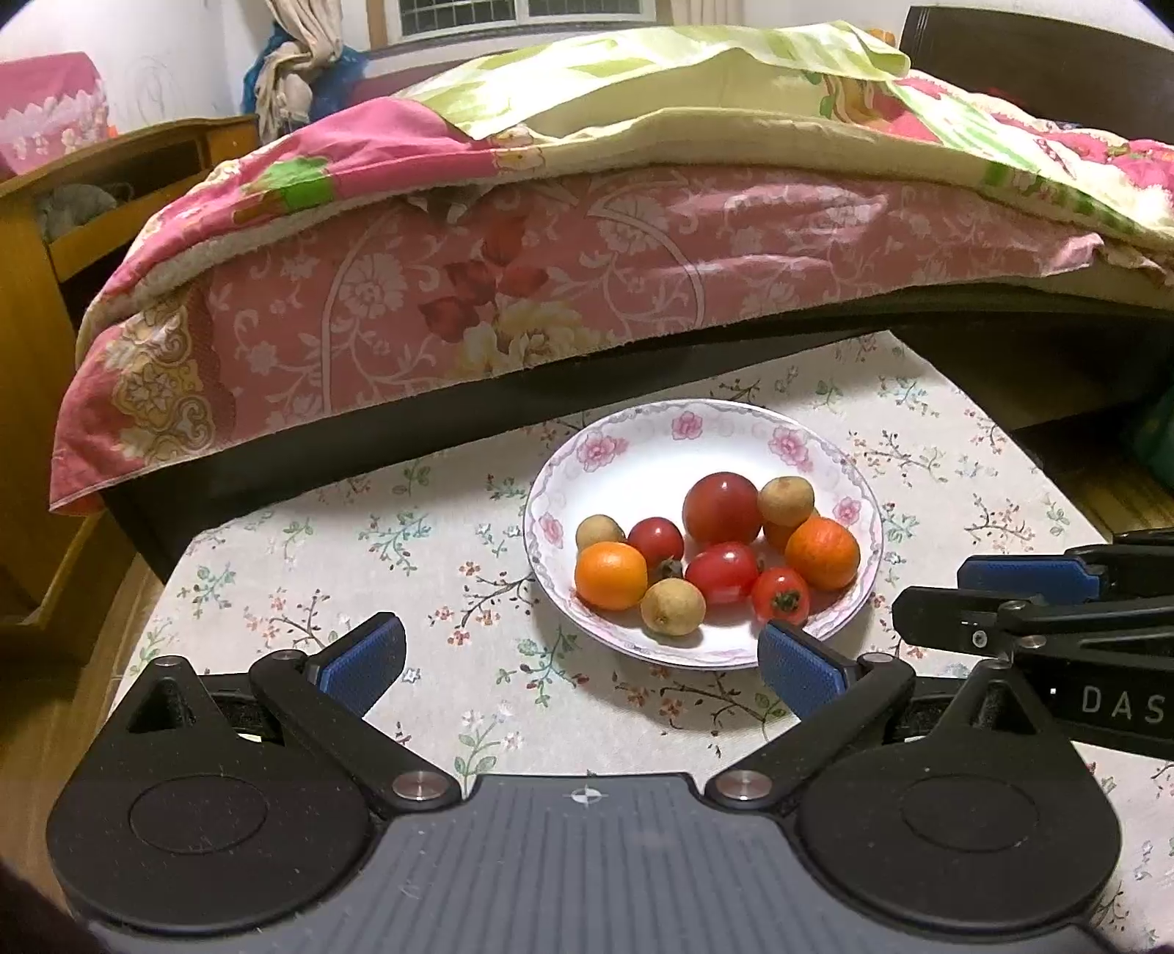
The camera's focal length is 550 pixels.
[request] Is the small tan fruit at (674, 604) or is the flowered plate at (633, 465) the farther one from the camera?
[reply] The flowered plate is deeper.
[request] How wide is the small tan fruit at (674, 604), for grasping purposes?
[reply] That'd be about 29 mm.
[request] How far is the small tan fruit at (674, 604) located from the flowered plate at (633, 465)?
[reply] Approximately 116 mm.
